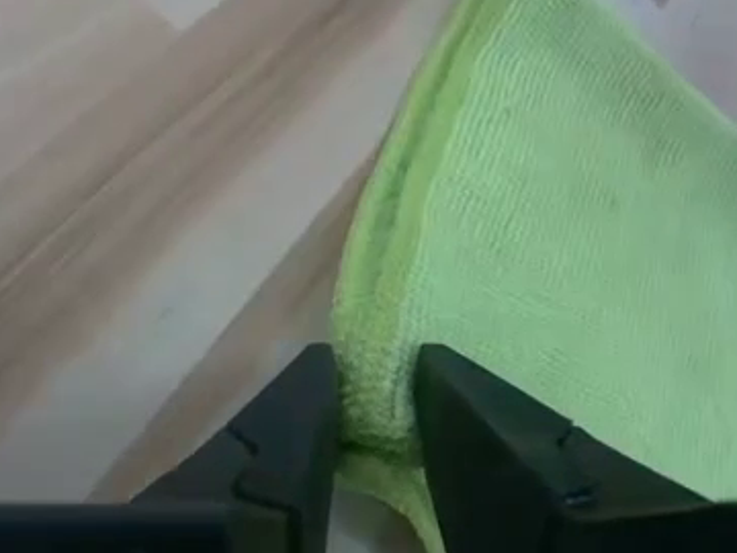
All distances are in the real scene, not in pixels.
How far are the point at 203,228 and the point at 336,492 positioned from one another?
2.03 inches

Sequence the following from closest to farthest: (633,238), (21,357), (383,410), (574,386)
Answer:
(21,357)
(383,410)
(574,386)
(633,238)

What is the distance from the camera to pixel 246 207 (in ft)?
0.399

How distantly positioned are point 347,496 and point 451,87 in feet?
0.306

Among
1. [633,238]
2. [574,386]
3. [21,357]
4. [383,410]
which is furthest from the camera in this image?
[633,238]

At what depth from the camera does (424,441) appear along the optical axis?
111mm

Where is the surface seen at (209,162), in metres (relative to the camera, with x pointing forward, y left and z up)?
(0.120, 0.029, 0.021)

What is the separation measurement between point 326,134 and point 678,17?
0.146 m

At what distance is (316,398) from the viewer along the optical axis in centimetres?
8.5

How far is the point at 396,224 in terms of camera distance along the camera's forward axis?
0.136 meters

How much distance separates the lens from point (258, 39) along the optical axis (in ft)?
0.438

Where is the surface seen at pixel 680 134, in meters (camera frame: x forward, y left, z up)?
(0.193, -0.087, 0.040)

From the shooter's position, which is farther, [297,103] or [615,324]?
[615,324]

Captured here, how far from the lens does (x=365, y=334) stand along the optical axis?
0.123 meters

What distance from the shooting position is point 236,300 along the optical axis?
11.6 centimetres

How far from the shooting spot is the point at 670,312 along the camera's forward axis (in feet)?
0.565

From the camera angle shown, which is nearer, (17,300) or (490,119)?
(17,300)

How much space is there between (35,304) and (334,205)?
0.192 feet

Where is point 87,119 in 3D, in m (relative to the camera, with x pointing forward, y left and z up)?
(0.110, 0.049, 0.027)

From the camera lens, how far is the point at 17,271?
0.098 metres

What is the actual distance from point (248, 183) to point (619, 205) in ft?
0.327

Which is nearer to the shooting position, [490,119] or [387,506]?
[387,506]

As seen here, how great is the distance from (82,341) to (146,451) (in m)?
0.020
